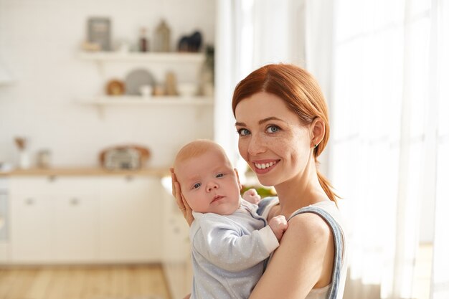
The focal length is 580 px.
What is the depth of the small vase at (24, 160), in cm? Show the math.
Opposite edges: (24, 150), (24, 168)
Physical size ≈ 18.3 cm
Size in pixels = 168 − 150 = 18 px
Distance = focal length × physical size ÷ size in pixels = 580 × 18.3 ÷ 18 = 589.7 cm
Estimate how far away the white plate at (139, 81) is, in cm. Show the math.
Opposite edges: (124, 82), (155, 82)
Physical size ≈ 32.6 cm
Size in pixels = 155 − 124 = 31 px
Distance = focal length × physical size ÷ size in pixels = 580 × 32.6 ÷ 31 = 609.9 cm
